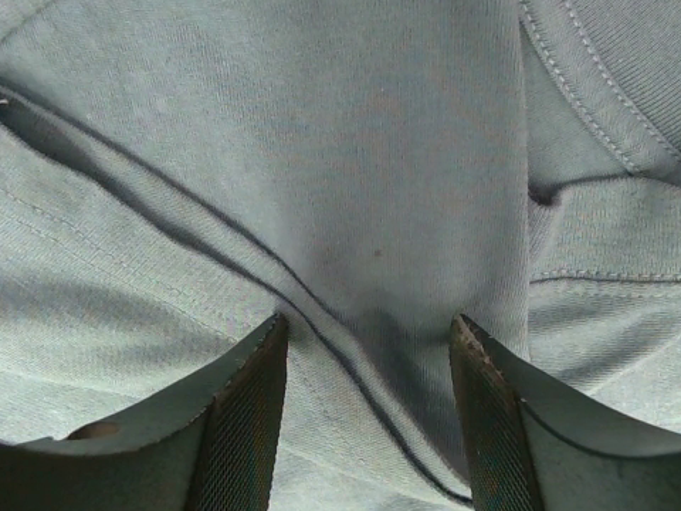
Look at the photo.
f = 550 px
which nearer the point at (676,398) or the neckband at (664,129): The neckband at (664,129)
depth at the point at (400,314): 0.148 m
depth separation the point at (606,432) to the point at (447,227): 0.066 m
